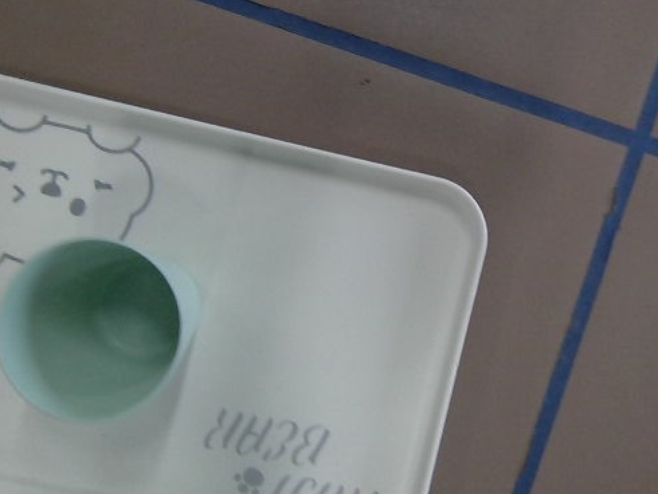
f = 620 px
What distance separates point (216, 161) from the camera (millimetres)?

about 342 mm

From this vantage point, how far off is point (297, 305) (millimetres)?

about 344 mm

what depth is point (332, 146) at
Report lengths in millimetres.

about 343 mm

